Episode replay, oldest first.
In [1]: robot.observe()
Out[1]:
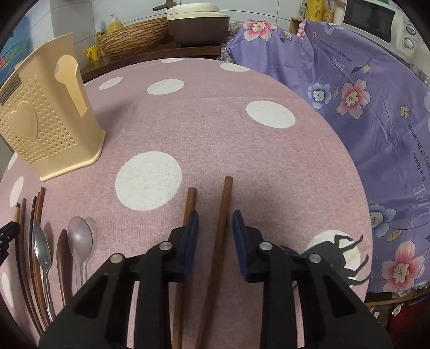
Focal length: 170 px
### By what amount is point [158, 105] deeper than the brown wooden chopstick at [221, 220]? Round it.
10 cm

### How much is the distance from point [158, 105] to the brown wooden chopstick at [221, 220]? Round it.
19 cm

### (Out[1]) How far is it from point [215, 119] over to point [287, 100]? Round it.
14 cm

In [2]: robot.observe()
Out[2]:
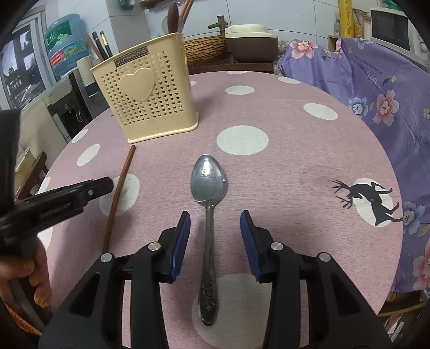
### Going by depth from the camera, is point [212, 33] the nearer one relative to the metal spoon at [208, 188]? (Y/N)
N

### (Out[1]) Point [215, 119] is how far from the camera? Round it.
20 cm

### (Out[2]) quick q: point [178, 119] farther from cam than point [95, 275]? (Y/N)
Y

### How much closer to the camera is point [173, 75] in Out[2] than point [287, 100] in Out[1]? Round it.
5 cm

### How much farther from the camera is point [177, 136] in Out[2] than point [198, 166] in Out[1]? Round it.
9 cm

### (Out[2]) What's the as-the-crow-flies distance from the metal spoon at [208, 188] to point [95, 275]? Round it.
12 cm

